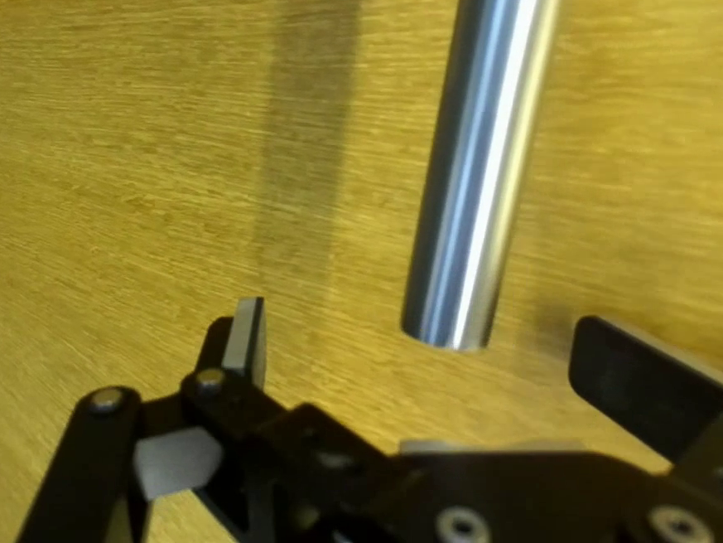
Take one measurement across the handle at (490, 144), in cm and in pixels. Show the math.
Physical size ≈ 1.7 cm
Edges: (435, 133), (525, 151)
Size in the image = √((525 - 435)² + (151 - 133)²) = 92 px
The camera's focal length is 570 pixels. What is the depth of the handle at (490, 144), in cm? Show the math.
Depth = focal length · physical size / size in the image = 570 · 1.7 / 92 = 10.5 cm
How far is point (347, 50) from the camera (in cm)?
19.5
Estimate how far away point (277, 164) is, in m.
0.22
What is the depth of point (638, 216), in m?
0.14
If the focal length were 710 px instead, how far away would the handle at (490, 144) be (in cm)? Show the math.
Depth = focal length · physical size / size in the image = 710 · 1.7 / 92 = 13.1 cm
